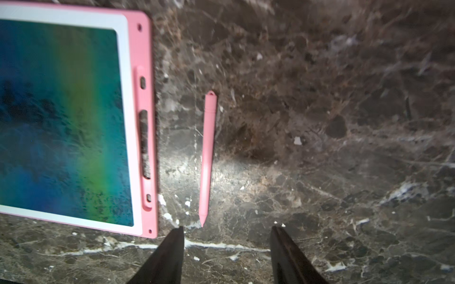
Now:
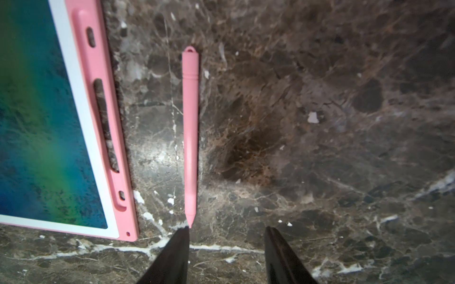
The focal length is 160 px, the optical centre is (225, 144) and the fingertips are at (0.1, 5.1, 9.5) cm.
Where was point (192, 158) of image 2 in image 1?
[207, 169]
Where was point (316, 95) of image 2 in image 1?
[299, 125]
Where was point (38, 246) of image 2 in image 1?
[68, 243]
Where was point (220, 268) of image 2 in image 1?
[225, 265]
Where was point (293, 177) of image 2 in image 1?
[285, 185]
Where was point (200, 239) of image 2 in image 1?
[209, 237]
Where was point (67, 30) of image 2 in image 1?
[128, 78]
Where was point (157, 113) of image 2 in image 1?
[183, 134]
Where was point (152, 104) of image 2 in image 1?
[180, 128]
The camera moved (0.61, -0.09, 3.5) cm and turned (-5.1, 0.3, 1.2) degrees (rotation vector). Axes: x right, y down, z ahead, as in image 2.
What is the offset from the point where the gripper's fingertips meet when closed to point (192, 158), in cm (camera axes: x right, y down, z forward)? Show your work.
In image 1: (207, 169)
Lens distortion: small
Without the rotation = (207, 169) rotated by (5.1, -0.3, -1.2) degrees = (207, 155)
Shift in x = 207 − 192 = 15 px
Pixels from centre = 207 − 225 = -18 px
Depth = (focal length × move right − pixels from centre × move ahead) / shift = (160 × 0.61 − (-18) × 3.5) / 15 = (97.6 − (-63)) / 15 = 160.6 / 15 = 10.7 cm
Right of the camera = (x − centre x) × depth / focal length = (192 − 225) × 10.7 / 160 = -2.2 cm
Down from the camera = (y − centre y) × depth / focal length = (158 − 144) × 10.7 / 160 = 0.9 cm
Offset = (right, down, depth) − fingertips = (-2.2, 0.9, 10.7) − (0.1, 5.1, 9.5) = (-2.3, -4.2, 1.2) cm
Between the fingers? no
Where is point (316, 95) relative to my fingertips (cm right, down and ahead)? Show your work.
In image 1: (299, 125)
Lens distortion: small
Without the rotation = (299, 125) rotated by (5.1, -0.3, -1.2) degrees = (299, 109)
Shift in x = 299 − 316 = -17 px
Pixels from centre = 299 − 225 = 74 px
Depth = (focal length × move right − pixels from centre × move ahead) / shift = (160 × 0.61 − 74 × 3.5) / (-17) = (97.6 − 259) / (-17) = -161.4 / (-17) = 9.5 cm
Right of the camera = (x − centre x) × depth / focal length = (316 − 225) × 9.5 / 160 = 5.4 cm
Down from the camera = (y − centre y) × depth / focal length = (95 − 144) × 9.5 / 160 = -2.9 cm
Offset = (right, down, depth) − fingertips = (5.4, -2.9, 9.5) − (0.1, 5.1, 9.5) = (5.3, -8.0, 0.0) cm
Between the fingers? no
